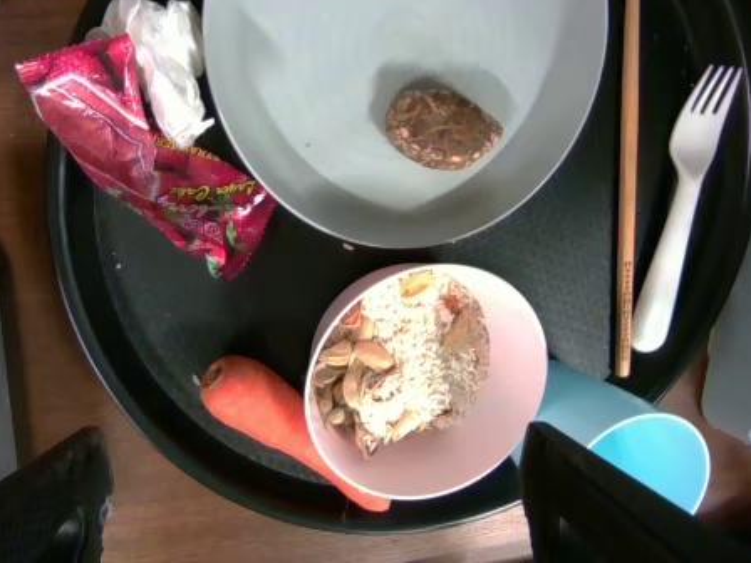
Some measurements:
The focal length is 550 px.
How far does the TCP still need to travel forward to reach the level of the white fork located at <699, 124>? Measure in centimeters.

22.2

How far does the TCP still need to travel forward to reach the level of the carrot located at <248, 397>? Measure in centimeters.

12.7

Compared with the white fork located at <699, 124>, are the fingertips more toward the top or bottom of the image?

bottom

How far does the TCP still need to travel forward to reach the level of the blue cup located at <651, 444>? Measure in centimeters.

13.3

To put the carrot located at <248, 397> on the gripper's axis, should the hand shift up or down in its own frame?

down

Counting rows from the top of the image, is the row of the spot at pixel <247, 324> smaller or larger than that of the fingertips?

smaller

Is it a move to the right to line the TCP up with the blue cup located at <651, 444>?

yes

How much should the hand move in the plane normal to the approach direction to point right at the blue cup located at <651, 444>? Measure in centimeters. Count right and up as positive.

(16.7, -13.1)

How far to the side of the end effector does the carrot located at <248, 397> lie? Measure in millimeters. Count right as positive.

-33

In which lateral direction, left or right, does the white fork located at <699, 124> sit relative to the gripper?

right

